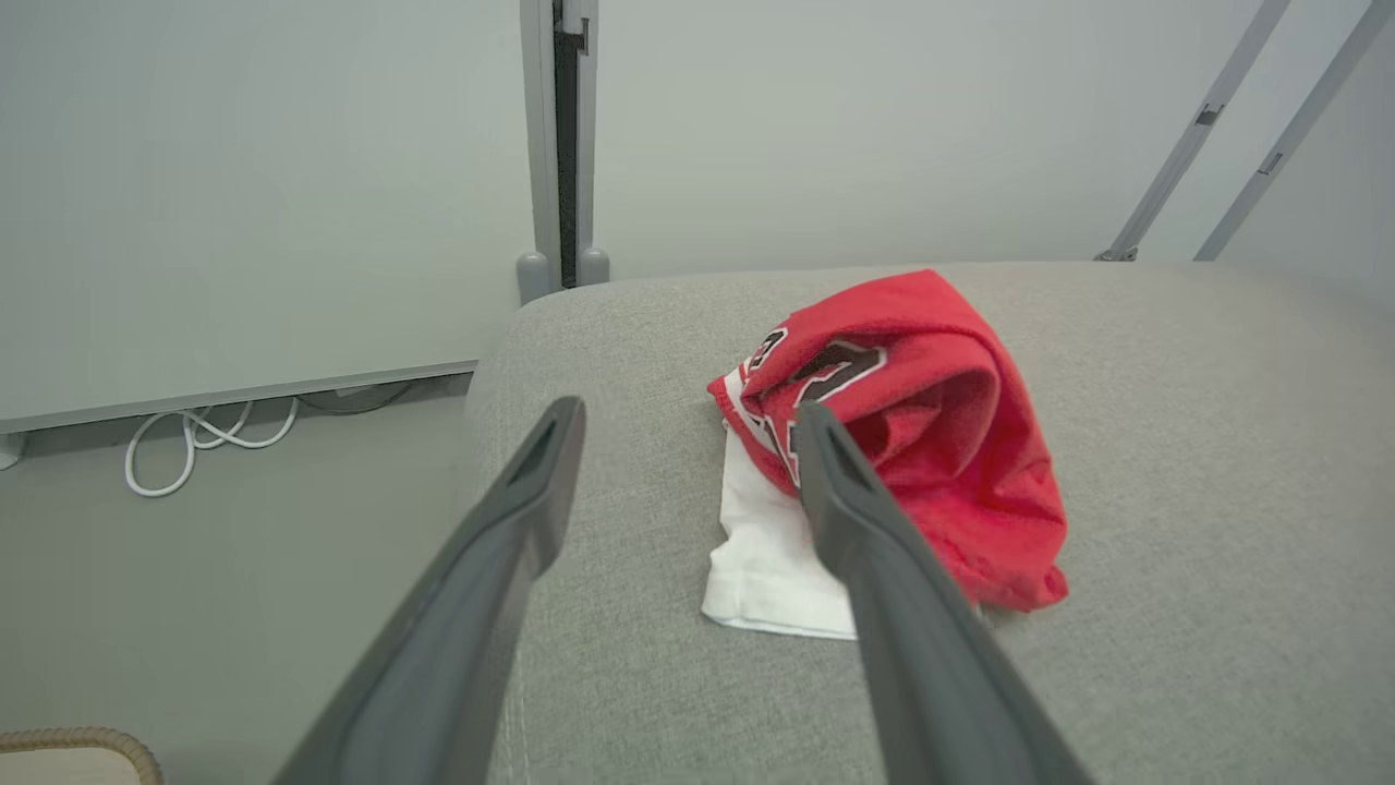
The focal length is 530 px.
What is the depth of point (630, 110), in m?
0.605
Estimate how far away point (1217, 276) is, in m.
0.603
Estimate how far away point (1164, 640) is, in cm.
22.9
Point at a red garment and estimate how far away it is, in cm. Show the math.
Pixel: (888, 350)
Edges: (802, 310), (1044, 605)
Span in pixels = sqrt((1044 - 802)^2 + (605 - 310)^2) = 382 px
Physical span: about 15.3 cm
Distance from the camera = focal length * physical span / span in pixels = 530 * 15.3 / 382 = 21.2 cm
